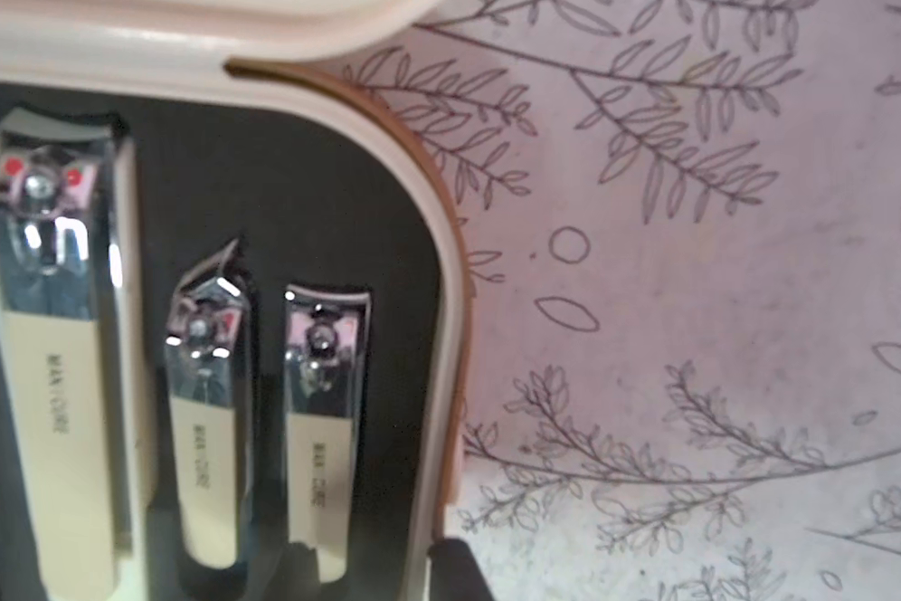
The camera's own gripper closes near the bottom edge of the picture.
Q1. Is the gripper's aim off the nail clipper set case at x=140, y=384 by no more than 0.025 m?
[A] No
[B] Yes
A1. A

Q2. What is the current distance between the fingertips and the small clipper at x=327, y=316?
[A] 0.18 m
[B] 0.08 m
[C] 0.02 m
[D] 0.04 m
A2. D

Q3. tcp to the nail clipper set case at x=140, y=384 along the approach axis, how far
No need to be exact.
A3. 0.01 m.

